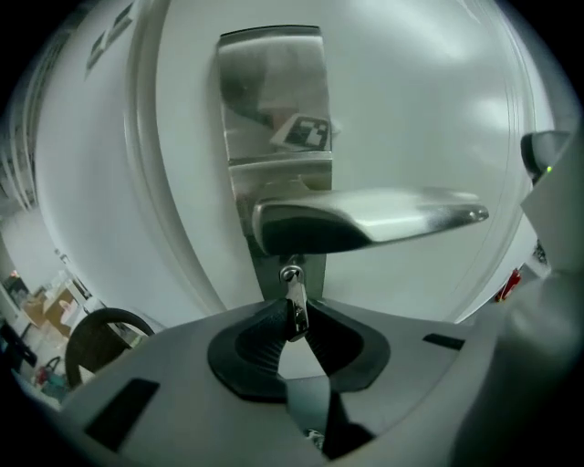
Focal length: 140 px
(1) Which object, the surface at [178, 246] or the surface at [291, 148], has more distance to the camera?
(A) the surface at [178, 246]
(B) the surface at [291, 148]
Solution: A
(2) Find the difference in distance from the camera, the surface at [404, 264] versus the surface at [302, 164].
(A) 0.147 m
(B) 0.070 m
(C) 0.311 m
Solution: B
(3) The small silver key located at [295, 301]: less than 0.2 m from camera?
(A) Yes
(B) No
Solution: A
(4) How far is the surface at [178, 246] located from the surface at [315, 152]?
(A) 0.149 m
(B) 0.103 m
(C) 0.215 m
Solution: C
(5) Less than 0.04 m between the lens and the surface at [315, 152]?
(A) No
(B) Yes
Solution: A
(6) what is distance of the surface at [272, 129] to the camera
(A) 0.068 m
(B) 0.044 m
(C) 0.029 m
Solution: A
